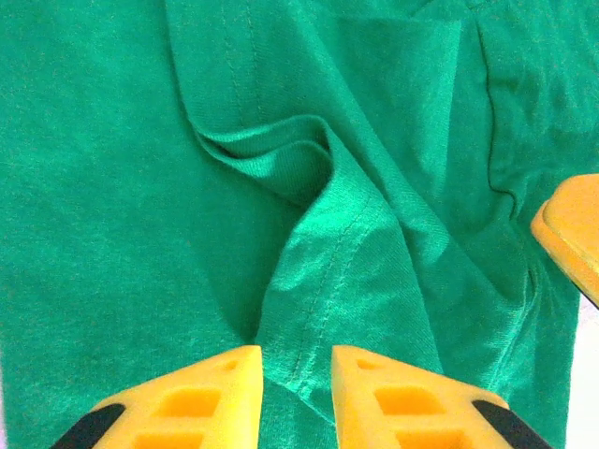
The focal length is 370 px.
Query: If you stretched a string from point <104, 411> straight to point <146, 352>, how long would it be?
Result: 1.7 in
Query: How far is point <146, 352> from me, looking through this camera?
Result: 4.0 in
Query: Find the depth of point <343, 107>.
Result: 4.3 in
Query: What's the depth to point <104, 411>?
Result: 2.4 in
